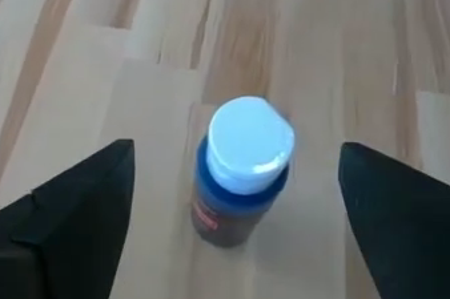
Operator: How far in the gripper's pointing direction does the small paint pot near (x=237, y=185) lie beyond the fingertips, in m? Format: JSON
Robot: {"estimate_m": 0.023}
